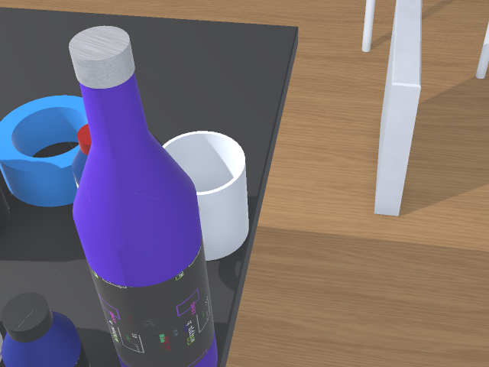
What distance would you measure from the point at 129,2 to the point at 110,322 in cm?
230.0

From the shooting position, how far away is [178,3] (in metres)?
2.596

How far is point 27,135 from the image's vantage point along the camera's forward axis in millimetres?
718

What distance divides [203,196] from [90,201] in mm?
180

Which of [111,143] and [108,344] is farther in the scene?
[108,344]

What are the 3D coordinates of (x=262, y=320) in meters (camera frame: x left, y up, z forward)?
(-0.041, -0.317, 1.609)

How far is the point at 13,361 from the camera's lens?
0.457 metres

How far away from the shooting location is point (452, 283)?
166.1 centimetres

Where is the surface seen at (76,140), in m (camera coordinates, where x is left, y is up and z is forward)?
(0.181, 0.046, 0.746)

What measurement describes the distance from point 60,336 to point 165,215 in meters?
0.129

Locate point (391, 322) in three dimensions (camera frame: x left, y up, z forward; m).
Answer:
(-0.336, -0.317, 1.592)

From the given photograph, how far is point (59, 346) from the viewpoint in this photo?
1.510 ft

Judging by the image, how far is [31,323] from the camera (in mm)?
441

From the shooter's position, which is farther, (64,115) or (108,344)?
(64,115)

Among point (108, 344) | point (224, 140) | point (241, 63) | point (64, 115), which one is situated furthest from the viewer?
point (241, 63)

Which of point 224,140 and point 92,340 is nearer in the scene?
point 92,340

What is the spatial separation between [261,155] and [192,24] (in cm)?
26.5

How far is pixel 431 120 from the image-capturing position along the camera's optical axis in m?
2.075

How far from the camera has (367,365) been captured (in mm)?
1519

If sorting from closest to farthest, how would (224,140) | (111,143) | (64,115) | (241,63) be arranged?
(111,143) → (224,140) → (64,115) → (241,63)

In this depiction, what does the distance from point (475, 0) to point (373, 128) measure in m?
0.821

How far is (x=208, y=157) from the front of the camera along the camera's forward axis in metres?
0.641

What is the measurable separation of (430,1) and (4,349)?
93.08 inches
